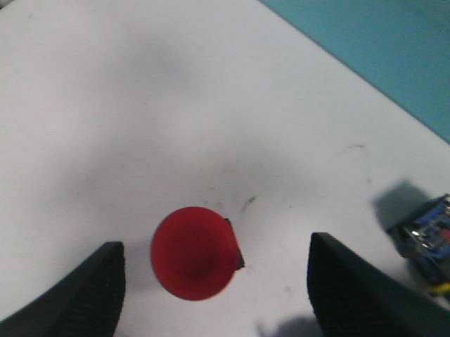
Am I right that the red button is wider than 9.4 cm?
No
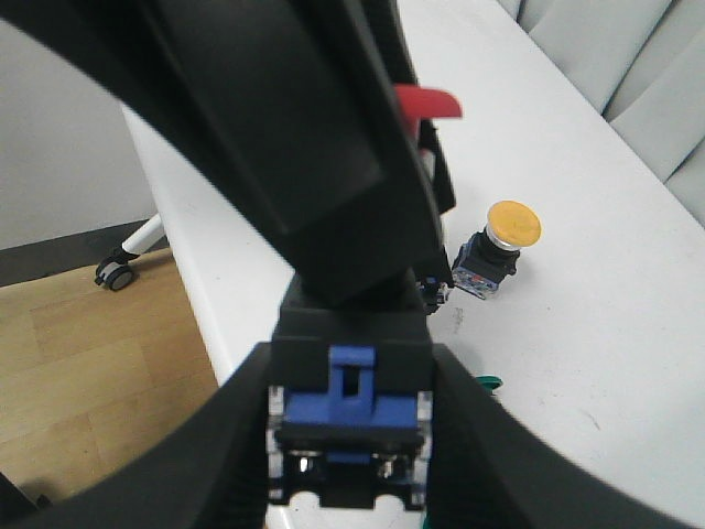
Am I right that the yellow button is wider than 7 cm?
No
